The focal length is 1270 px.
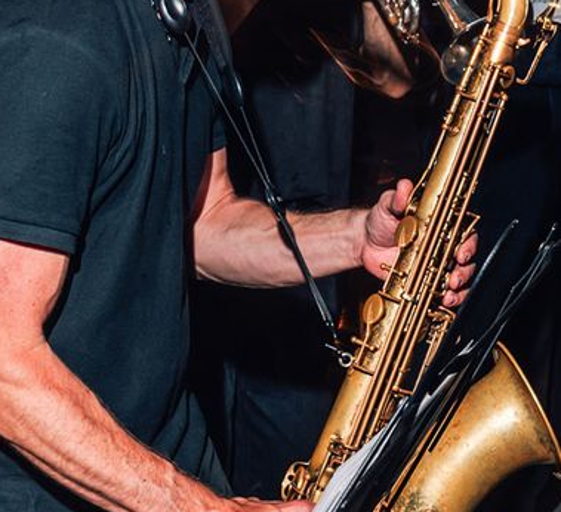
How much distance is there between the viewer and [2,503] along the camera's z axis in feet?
7.09

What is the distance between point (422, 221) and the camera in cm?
274

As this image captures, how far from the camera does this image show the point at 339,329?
3761mm

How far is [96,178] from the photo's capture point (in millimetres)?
2002

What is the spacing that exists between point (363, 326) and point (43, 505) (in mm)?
844

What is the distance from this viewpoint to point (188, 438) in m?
2.45

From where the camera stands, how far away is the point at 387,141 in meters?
7.26

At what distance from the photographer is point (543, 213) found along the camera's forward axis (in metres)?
4.19

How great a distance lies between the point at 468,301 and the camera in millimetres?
2054

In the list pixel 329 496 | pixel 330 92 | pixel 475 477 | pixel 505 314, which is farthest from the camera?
pixel 330 92

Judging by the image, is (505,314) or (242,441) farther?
(242,441)

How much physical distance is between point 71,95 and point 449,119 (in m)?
1.18

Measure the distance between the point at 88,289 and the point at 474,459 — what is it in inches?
53.8

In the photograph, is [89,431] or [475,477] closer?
[89,431]

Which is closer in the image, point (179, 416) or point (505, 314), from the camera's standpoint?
point (505, 314)

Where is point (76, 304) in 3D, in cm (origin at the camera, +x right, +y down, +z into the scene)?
(-33, 8, 208)

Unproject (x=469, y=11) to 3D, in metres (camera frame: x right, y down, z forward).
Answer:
(0.54, -0.70, 3.60)

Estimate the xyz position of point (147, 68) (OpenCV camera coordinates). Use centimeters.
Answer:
(-22, -31, 208)

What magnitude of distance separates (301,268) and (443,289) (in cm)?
34

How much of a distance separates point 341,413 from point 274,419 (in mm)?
1334

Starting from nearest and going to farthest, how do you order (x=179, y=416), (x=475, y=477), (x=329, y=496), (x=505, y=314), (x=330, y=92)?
1. (x=329, y=496)
2. (x=505, y=314)
3. (x=179, y=416)
4. (x=475, y=477)
5. (x=330, y=92)

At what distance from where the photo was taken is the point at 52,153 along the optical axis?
6.06 ft

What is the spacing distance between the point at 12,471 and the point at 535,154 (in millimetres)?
2473
